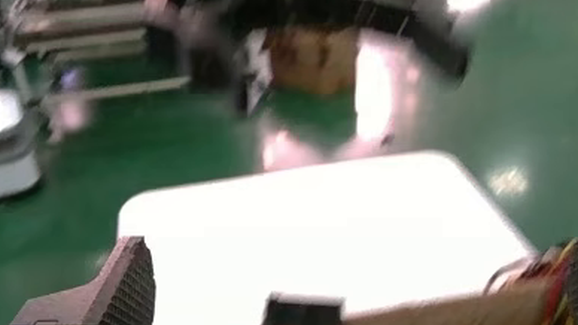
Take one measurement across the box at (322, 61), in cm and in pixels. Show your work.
Actual span: about 42.8 cm
Endpoints: (271, 60), (354, 63)
Span in pixels = sqrt((354 - 271)^2 + (63 - 60)^2) = 83 px
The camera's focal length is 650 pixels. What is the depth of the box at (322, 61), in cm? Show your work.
Distance = focal length * actual span / span in pixels = 650 * 42.8 / 83 = 335.2 cm
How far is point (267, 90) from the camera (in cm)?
334.3
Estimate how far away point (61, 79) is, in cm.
358.2
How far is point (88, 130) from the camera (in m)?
3.058
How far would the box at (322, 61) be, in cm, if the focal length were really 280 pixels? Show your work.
Distance = focal length * actual span / span in pixels = 280 * 42.8 / 83 = 144.4 cm
